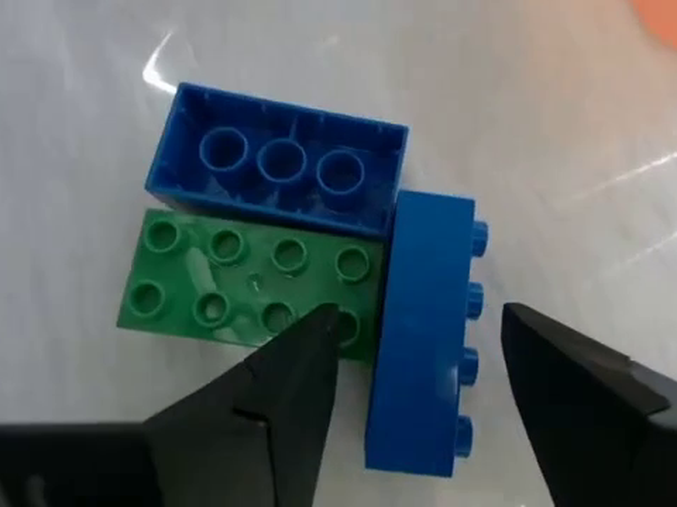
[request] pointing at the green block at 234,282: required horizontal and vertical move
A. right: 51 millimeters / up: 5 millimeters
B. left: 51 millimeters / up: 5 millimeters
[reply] B
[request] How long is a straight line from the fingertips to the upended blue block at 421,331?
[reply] 7 millimeters
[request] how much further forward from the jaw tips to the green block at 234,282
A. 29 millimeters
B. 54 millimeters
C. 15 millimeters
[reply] C
